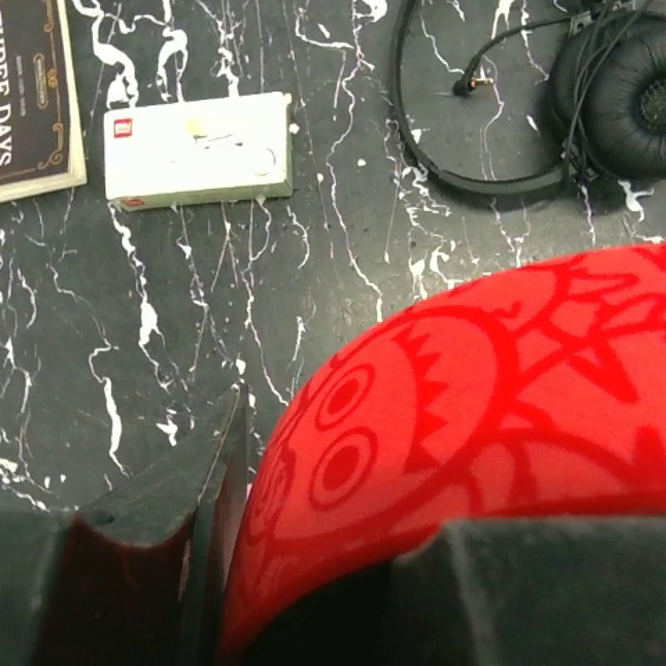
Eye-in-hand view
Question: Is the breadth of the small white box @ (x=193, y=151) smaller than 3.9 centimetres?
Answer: No.

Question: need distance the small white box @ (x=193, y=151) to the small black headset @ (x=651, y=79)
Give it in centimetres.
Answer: ~23.8 centimetres.

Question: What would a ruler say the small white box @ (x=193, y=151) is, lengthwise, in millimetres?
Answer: ~114 millimetres.

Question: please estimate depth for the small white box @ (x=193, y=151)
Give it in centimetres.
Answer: ~35.3 centimetres.

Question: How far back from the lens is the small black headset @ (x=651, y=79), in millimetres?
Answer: ~280 millimetres.

